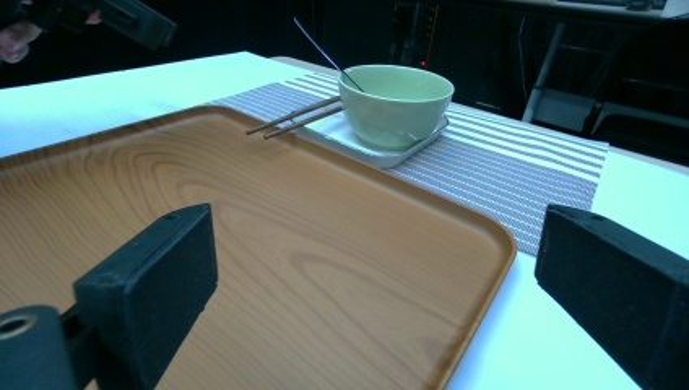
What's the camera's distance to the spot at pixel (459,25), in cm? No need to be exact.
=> 168 centimetres
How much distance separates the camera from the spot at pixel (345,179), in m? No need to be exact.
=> 0.32 metres
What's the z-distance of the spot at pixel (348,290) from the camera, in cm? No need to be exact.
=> 21 centimetres
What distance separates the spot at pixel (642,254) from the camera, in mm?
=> 65 millimetres
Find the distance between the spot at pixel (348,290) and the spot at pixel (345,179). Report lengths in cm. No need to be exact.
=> 13 centimetres
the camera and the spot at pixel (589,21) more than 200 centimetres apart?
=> No
